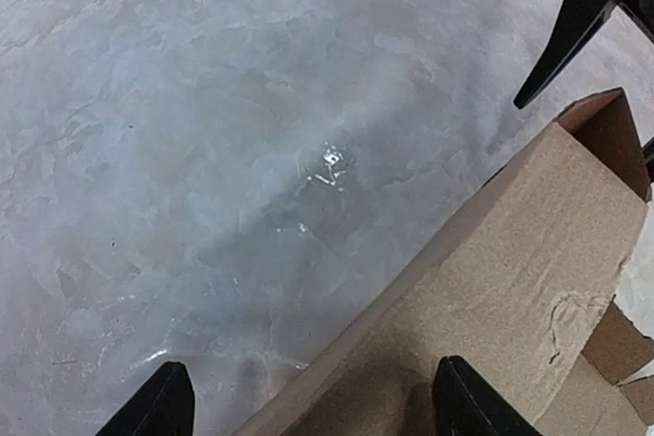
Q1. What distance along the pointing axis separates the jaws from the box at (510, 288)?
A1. around 0.7 inches

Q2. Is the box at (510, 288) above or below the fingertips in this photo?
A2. above

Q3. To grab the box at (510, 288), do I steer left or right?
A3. right

